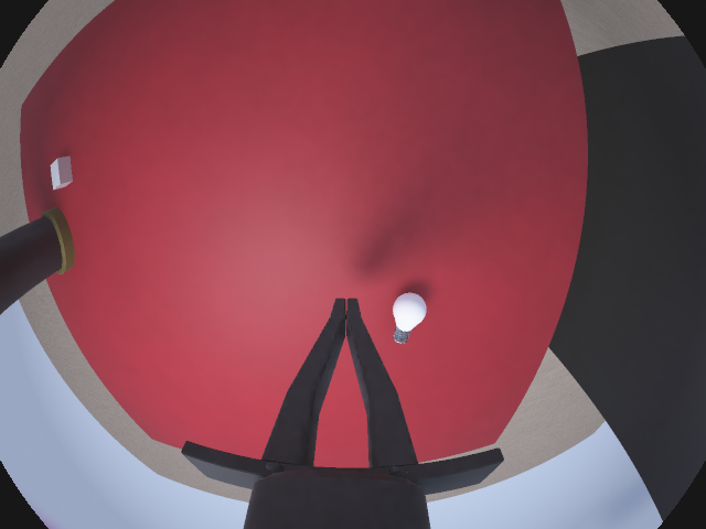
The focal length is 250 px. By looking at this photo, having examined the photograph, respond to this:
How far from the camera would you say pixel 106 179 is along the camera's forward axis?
0.501ft

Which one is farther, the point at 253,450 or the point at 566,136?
the point at 253,450

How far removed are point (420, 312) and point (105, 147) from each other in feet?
1.097

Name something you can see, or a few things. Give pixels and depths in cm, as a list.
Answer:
- bulb [407,315]: 18.3 cm

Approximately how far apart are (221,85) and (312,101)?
0.245 ft

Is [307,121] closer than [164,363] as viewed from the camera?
Yes

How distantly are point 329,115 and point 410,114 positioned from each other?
57mm

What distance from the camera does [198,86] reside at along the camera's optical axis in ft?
0.437

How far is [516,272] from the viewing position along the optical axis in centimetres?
20.1

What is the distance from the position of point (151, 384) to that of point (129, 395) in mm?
125

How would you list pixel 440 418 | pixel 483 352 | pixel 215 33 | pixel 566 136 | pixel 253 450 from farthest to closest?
1. pixel 253 450
2. pixel 440 418
3. pixel 483 352
4. pixel 566 136
5. pixel 215 33

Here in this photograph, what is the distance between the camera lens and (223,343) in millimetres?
226

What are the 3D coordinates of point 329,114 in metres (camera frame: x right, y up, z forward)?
(-0.016, 0.103, 0.150)

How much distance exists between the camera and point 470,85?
0.458 ft

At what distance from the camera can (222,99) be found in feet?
0.460

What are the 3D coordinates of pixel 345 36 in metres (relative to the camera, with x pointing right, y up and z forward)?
(-0.005, 0.161, 0.126)

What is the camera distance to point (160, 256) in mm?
187

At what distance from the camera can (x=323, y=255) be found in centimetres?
19.1
